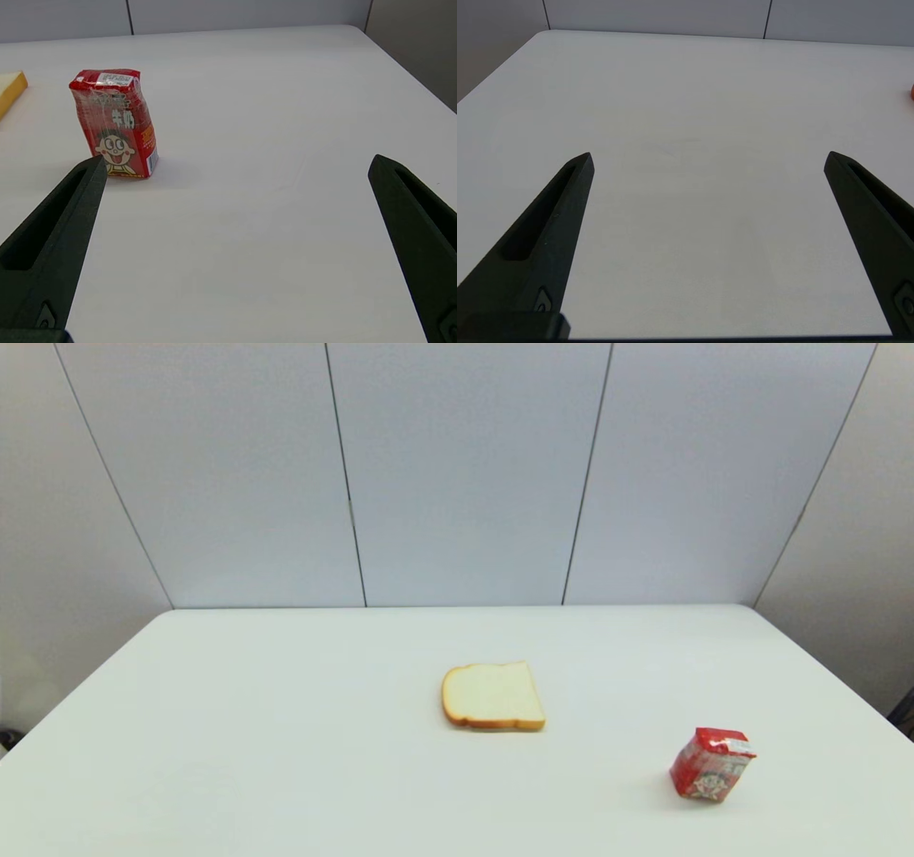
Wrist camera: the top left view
Question: Give me the longest visible dimension of the milk at x=114, y=122.
Answer: I'd put the milk at x=114, y=122 at 8.6 cm.

Question: More than 9 cm wide: is that true of the milk at x=114, y=122?
Answer: No.

